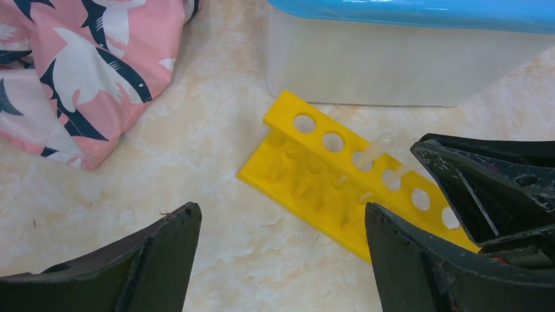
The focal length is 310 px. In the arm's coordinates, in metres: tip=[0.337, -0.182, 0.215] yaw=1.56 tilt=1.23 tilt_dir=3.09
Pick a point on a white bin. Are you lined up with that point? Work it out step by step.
White bin: pixel (382, 53)
Going straight down, the gripper lands at: (258, 252)
Error right in the picture ≈ 0.104 m
Error up in the picture ≈ 0.172 m
Picture right, in the arm's axes = (cos(yaw), sin(yaw)) = (cos(1.56), sin(1.56)) = (0.011, 1.000)
Picture up, in the arm's axes = (-sin(yaw), cos(yaw)) = (-1.000, 0.011)
Move = error right × picture right + error up × picture up = 0.104 × (0.011, 1.000) + 0.172 × (-1.000, 0.011) = (-0.171, 0.106) m
New position = tip + move = (0.337, -0.182) + (-0.171, 0.106) = (0.166, -0.076) m
Distance to move = √((-0.171)² + 0.106²) = 0.201 m
Lined up (within 0.02 m)? 0.201 ≥ 0.02, so no
